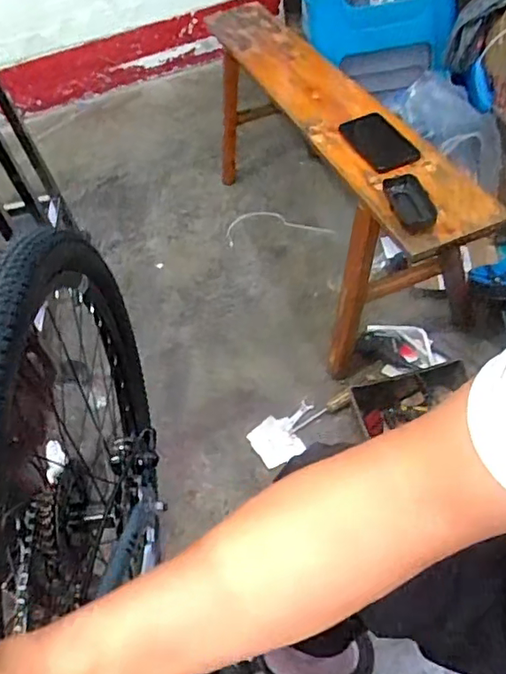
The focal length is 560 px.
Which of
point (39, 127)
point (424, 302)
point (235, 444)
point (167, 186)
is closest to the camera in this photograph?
point (235, 444)

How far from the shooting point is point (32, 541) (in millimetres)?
617

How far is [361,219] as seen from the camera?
35.98 inches

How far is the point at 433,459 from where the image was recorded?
0.333 m

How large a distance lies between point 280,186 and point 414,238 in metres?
0.878

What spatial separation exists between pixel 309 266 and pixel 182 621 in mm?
1175

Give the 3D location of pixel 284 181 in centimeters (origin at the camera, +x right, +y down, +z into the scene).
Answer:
(9.0, -45.1, 161.1)

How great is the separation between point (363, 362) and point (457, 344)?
0.627ft

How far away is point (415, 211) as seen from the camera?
81.1cm

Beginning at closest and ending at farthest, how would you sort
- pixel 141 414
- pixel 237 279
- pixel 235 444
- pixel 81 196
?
1. pixel 141 414
2. pixel 235 444
3. pixel 237 279
4. pixel 81 196

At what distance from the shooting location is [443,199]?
82.6cm

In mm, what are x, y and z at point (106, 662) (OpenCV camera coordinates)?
(-68, 152, 264)

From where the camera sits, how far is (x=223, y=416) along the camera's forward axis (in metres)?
1.139

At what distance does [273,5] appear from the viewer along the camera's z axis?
219.2cm

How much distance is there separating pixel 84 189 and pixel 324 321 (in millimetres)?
1079

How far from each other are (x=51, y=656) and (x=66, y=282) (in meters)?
0.453

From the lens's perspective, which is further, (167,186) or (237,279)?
(167,186)

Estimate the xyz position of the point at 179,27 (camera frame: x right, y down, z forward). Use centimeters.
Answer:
(-29.0, -121.9, 219.1)

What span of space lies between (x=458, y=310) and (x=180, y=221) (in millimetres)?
836

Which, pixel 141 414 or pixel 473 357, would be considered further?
pixel 473 357

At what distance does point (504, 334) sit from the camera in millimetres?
1105

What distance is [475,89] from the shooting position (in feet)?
4.374

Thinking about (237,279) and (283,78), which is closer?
(283,78)
